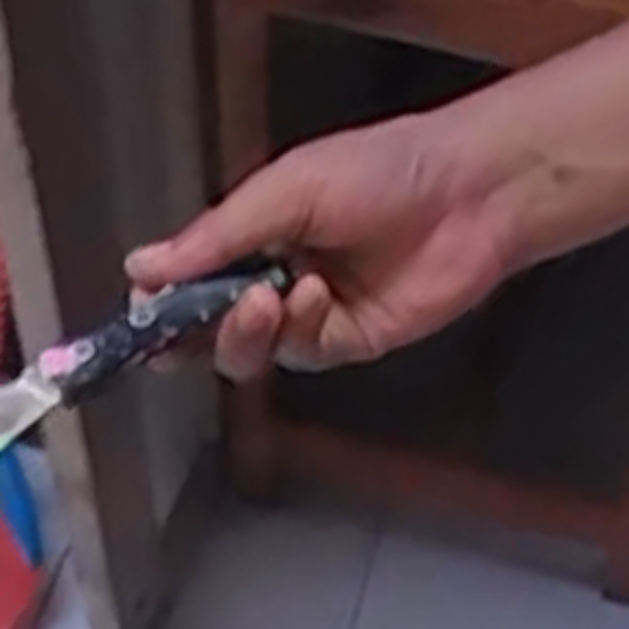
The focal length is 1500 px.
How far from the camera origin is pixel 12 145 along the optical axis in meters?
0.869

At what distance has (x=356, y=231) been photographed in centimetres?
51.3

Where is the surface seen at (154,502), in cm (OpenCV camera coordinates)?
(-14.6, 17.3, 141.3)

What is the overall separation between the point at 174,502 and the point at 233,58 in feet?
1.636

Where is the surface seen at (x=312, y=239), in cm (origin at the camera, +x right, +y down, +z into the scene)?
(-0.1, -2.6, 51.4)

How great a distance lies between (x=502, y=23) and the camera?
1.000m

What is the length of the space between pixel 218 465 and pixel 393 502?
177 millimetres

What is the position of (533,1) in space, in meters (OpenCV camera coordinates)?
(0.147, -0.210, 0.988)

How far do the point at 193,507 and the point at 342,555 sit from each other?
158 mm

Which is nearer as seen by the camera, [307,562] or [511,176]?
[511,176]

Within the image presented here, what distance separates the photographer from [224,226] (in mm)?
509

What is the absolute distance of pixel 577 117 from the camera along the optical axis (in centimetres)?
52.3

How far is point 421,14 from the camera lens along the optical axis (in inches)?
39.40

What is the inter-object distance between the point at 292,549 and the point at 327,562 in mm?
38

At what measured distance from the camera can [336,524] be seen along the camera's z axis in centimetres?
152.5

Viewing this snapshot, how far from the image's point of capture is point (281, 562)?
1.508 meters

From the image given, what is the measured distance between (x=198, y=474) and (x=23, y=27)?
709 mm

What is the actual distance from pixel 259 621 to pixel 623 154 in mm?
1033

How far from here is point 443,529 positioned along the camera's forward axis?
151.1 centimetres
